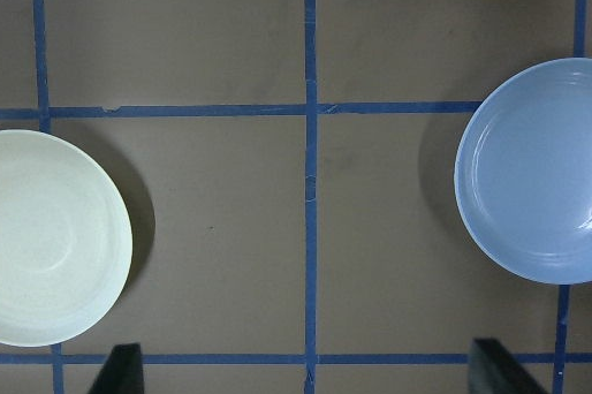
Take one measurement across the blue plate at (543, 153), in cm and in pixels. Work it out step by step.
Real size ≈ 19.2 cm
Edge pixels: (541, 63), (541, 281)
Size in pixels = 281 - 63 = 218 px
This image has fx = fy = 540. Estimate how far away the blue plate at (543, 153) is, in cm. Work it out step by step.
Depth = focal length * real size / size in pixels = 540 * 19.2 / 218 = 47.6 cm
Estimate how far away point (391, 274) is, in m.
0.51
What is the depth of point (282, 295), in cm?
51.0
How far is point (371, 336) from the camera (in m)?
0.51
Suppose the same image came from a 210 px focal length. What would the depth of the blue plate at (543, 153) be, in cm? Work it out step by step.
Depth = focal length * real size / size in pixels = 210 * 19.2 / 218 = 18.5 cm
